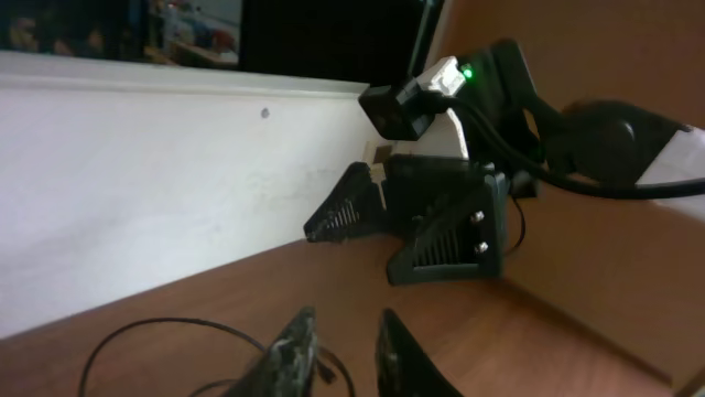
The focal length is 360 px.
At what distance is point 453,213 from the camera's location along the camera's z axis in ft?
0.685

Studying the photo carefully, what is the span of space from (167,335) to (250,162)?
0.332m

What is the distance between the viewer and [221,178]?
66.0 centimetres

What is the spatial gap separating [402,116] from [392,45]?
803 mm

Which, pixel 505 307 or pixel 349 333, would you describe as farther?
pixel 505 307

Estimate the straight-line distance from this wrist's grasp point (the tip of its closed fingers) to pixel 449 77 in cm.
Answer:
23.7

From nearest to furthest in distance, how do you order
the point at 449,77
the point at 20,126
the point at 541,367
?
the point at 449,77 < the point at 20,126 < the point at 541,367

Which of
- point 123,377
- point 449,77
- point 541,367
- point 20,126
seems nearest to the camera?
point 449,77

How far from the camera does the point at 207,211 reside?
67.0cm

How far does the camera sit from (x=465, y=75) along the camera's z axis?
28.7 cm

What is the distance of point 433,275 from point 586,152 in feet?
0.511

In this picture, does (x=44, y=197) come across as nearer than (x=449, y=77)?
No

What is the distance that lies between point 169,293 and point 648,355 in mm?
1041

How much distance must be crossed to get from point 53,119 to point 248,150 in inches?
11.56

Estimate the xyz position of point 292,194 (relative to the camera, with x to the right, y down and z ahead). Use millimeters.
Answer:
(-140, -10, 823)

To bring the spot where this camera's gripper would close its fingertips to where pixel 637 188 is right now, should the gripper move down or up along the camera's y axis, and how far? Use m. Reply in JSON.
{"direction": "up", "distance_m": 0.042}

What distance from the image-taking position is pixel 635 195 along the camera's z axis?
24.6 cm

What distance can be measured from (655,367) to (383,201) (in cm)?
90.3

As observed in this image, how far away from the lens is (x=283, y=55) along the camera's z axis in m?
1.364

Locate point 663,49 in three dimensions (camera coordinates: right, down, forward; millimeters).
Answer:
(612, -296, 699)

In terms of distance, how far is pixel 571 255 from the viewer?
884mm

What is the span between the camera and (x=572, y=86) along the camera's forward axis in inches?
32.05

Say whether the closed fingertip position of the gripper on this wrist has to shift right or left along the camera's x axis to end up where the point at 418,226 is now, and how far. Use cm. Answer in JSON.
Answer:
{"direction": "right", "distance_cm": 3.9}

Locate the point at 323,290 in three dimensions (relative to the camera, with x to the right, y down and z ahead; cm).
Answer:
(-6.5, 19.7, 77.1)

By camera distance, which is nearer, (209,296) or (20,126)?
(20,126)

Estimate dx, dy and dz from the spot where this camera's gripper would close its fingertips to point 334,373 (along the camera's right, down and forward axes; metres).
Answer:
(-0.031, 0.256, 0.498)

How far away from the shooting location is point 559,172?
0.907 ft
